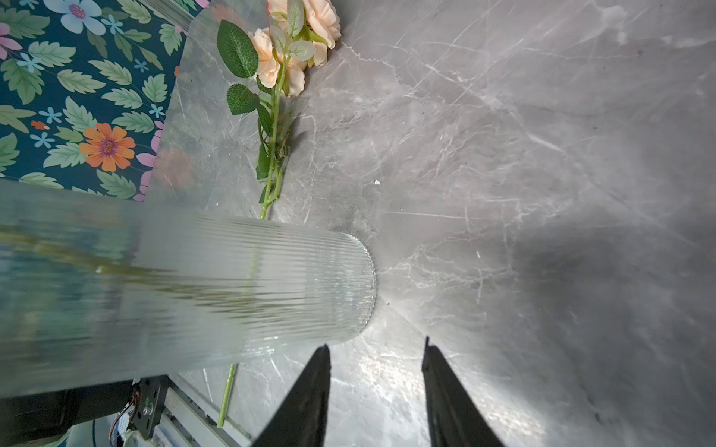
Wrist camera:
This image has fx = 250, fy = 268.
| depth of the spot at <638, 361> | 115mm |
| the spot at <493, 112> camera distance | 175mm |
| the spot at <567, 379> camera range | 127mm |
